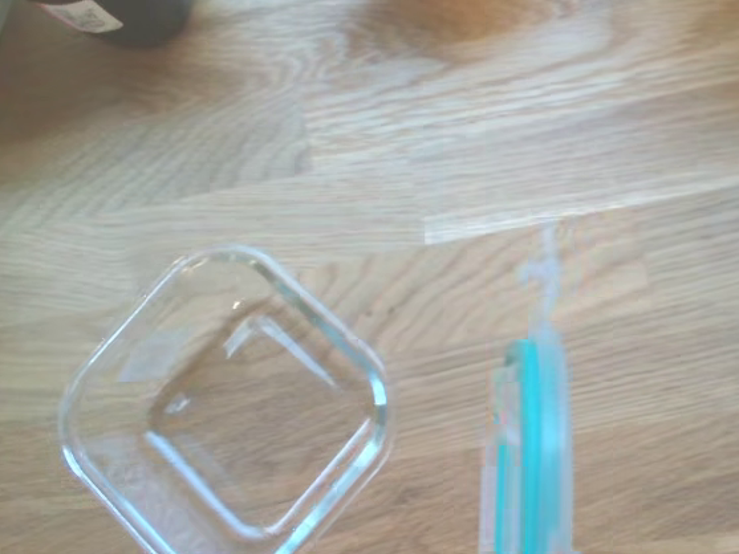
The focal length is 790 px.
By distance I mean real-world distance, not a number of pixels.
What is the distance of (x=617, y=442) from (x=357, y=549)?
0.13 meters

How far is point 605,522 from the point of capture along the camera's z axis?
35.9 centimetres

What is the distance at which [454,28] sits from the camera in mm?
417

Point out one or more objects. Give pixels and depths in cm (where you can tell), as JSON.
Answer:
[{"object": "lid", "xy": [530, 476]}, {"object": "container", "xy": [223, 416], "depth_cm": 40.2}]

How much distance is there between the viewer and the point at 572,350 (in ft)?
1.23

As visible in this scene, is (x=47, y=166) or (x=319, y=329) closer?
(x=319, y=329)

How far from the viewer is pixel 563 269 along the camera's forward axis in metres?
0.38

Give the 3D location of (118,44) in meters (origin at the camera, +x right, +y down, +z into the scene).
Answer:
(-0.134, -0.124, 0.428)

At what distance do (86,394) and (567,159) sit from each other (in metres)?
0.27

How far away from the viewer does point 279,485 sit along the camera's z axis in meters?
0.39

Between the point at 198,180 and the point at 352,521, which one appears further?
the point at 198,180

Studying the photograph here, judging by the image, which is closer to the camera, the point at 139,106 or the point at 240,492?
the point at 240,492

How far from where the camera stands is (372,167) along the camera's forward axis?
1.350ft

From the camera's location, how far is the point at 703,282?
1.214ft

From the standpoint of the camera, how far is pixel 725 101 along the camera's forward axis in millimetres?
384

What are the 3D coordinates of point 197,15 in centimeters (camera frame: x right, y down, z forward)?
(-9.6, -14.6, 44.8)

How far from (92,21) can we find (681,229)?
0.30m

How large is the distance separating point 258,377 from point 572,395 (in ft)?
0.51
